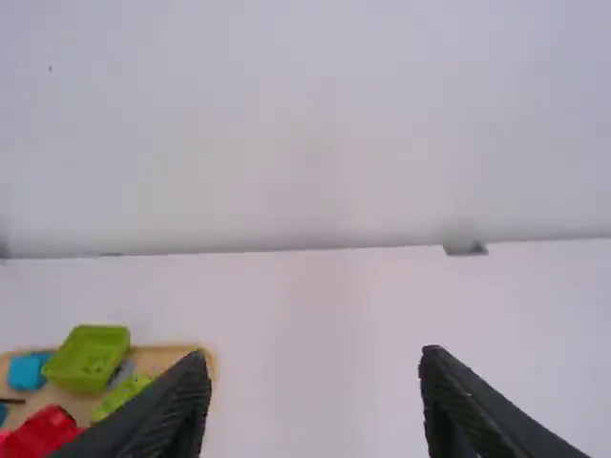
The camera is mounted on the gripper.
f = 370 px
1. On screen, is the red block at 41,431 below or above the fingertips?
Below.
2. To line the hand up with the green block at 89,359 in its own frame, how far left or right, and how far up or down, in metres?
Left 0.24 m and down 0.22 m.
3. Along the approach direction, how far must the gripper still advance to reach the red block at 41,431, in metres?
0.15 m.
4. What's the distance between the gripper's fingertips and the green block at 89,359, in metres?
0.40 m.
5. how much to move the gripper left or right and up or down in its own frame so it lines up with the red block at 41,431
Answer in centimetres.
Left 25 cm and down 24 cm.
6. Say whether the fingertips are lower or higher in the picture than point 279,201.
Lower.
